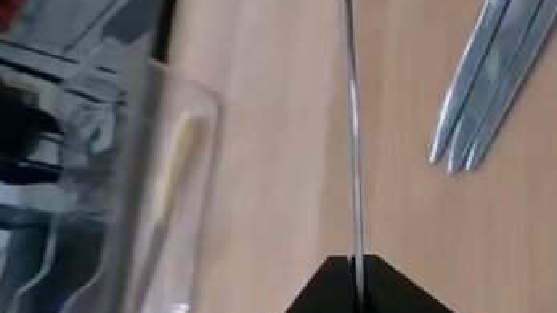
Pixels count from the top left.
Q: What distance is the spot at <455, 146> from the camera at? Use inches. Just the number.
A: 10.5
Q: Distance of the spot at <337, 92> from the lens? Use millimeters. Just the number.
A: 361
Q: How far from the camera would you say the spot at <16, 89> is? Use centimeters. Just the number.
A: 301.3
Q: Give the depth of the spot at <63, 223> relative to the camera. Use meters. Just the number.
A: 0.549
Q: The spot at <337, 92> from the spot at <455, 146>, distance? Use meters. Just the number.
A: 0.114
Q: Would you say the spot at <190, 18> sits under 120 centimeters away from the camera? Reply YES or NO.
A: YES.
